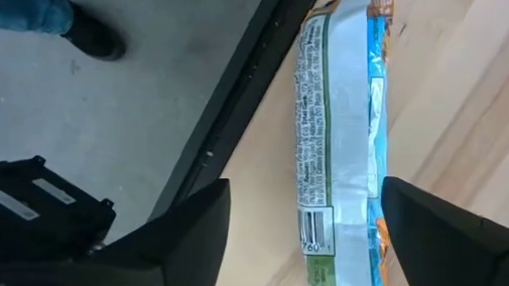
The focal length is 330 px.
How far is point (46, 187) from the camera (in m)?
0.327
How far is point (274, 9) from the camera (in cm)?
13.6
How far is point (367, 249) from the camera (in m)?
0.122
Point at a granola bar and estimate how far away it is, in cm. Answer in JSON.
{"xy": [343, 151], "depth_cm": 11.7}
